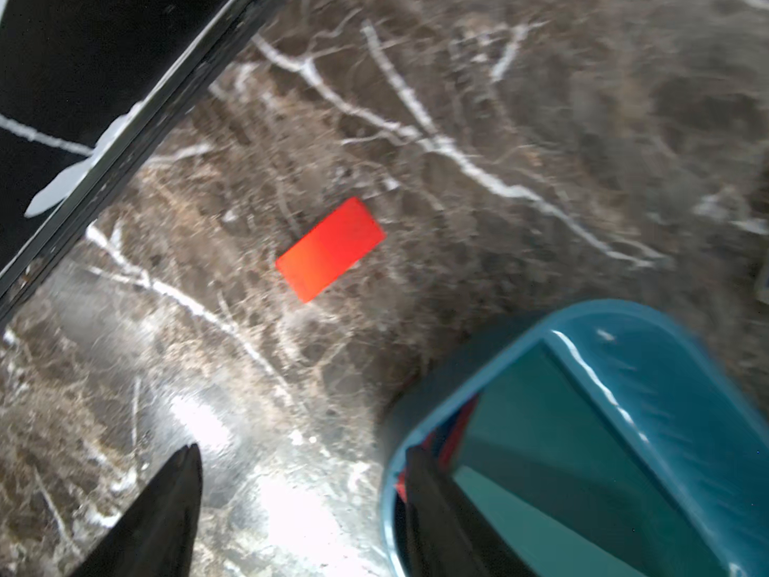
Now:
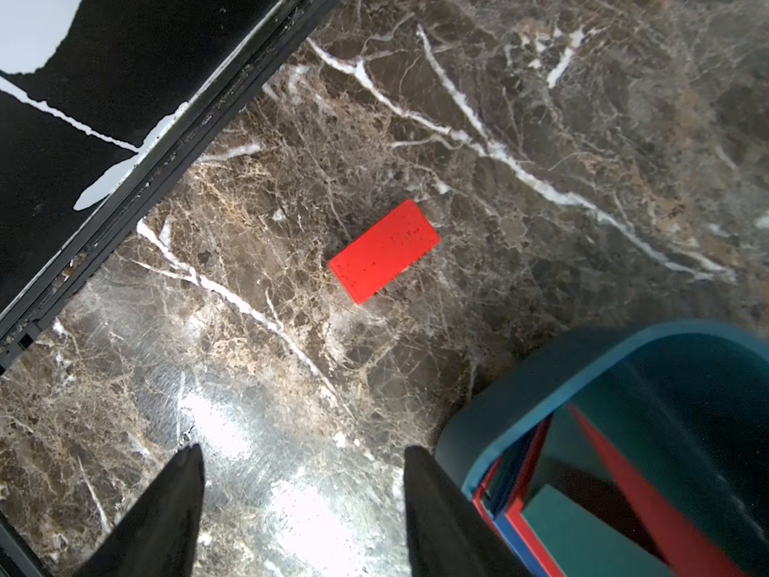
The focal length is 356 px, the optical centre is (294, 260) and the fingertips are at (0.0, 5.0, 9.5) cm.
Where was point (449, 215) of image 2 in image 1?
[398, 211]
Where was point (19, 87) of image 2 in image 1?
out of view
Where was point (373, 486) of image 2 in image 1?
[329, 482]
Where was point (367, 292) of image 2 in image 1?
[316, 290]
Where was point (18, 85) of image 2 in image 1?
out of view
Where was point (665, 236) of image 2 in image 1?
[607, 226]
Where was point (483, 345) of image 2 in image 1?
[434, 339]
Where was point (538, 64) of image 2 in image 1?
[483, 58]
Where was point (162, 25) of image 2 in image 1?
[103, 25]
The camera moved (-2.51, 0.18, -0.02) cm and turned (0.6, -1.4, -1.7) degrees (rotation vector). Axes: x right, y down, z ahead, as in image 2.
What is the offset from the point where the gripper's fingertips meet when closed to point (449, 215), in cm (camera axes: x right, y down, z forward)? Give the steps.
Same point in image 1: (398, 211)
Lens distortion: small
Corrected for the turn = (398, 211) rotated by (-0.6, 1.4, 1.7) degrees = (409, 218)
Shift in x = 409 - 449 = -40 px
Pixels from centre = 409 - 294 = 115 px
Depth = (focal length * move right - pixels from centre * move ahead) / shift = (356 * (-2.51) - 115 * (-0.02)) / (-40) = (-893.56 - (-2.3)) / (-40) = -891.26 / (-40) = 22.3 cm
Right of the camera = (x - centre x) * depth / focal length = (449 - 294) * 22.3 / 356 = 9.7 cm
Down from the camera = (y - centre y) * depth / focal length = (215 - 260) * 22.3 / 356 = -2.8 cm
Offset = (right, down, depth) - fingertips = (9.7, -2.8, 22.3) - (0.0, 5.0, 9.5) = (9.7, -7.8, 12.8) cm
If I closed now, would that point be between the fingertips? no
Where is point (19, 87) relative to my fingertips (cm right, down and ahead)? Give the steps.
Same point in image 1: out of view, so can't triangulate
Estimated depth ~ 18.1 cm
Right of the camera ~ -14.0 cm
Down from the camera ~ -8.2 cm
Offset = (right, down, depth) - fingertips = (-14.0, -8.2, 18.1) - (0.0, 5.0, 9.5) = (-14.0, -13.2, 8.6) cm
If I closed now, would that point be between the fingertips? no
